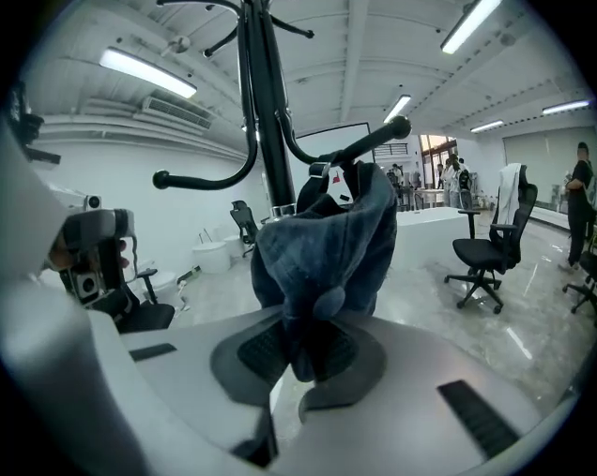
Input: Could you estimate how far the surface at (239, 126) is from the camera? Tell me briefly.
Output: About 2.65 m from the camera.
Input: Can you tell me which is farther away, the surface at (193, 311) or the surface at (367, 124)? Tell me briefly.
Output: The surface at (193, 311), by depth.
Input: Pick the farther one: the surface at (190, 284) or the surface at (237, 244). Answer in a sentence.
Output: I'd go with the surface at (237, 244).
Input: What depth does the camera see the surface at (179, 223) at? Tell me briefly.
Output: Maybe 2.23 m.
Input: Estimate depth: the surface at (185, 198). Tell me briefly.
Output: About 2.34 m.
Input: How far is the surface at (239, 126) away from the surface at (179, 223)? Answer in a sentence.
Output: My estimate is 2.52 m.
